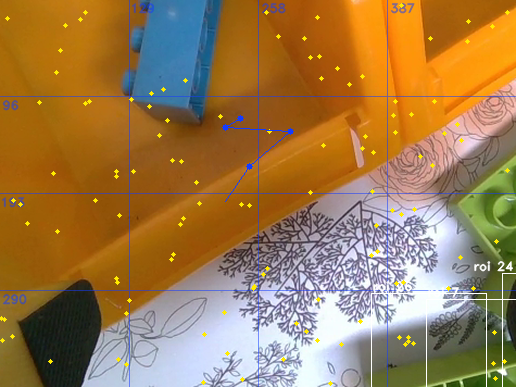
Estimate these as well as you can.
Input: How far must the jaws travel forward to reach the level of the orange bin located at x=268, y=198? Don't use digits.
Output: four centimetres
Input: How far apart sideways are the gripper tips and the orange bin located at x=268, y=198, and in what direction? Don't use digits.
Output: left one centimetre
